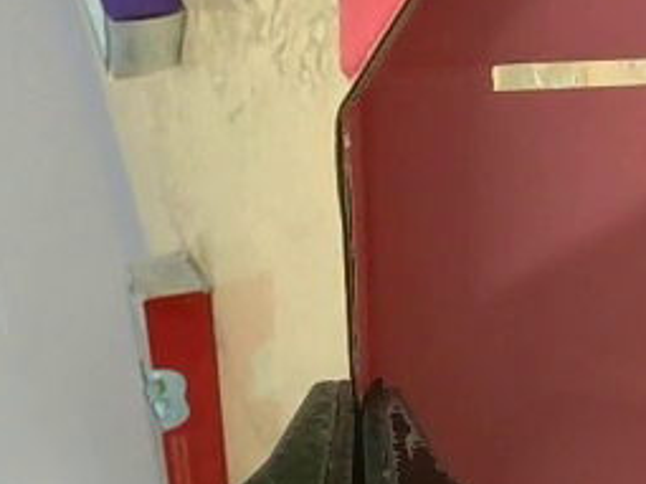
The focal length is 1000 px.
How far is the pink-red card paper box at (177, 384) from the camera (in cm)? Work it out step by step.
Real size ≈ 4.4 cm
Opposite edges: (145, 389), (215, 379)
Size in the image = sqrt((215 - 145)^2 + (389 - 379)^2) = 71 px
Depth = focal length * real size / size in the image = 1000 * 4.4 / 71 = 62.0 cm
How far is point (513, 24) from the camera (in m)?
0.128
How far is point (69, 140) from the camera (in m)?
0.811
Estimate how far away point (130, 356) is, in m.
0.770
